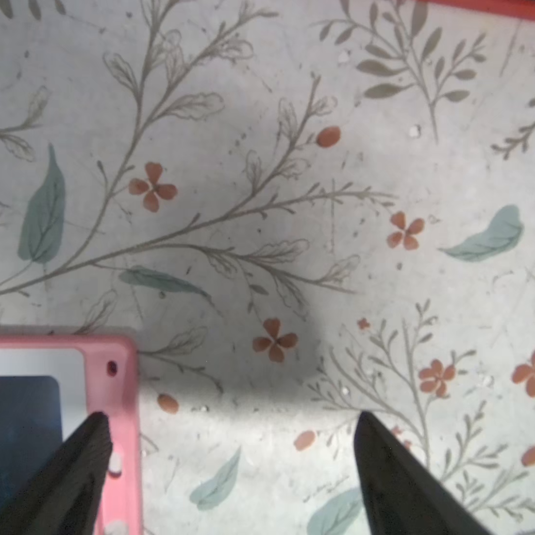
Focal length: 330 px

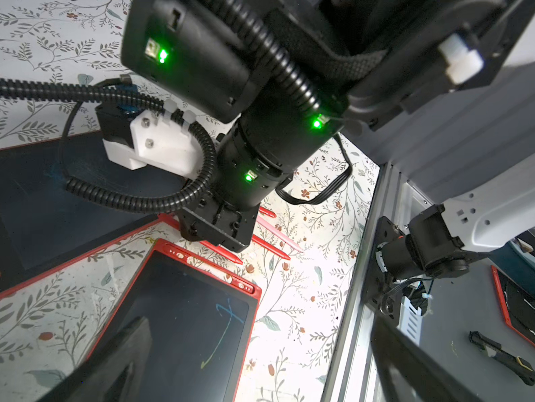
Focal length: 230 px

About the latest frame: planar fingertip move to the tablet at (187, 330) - Left 2.9 inches, then down 5.3 inches.
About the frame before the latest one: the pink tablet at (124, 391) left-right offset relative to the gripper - Left 1.4 inches.
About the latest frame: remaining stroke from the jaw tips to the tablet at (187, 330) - 3.6 inches.
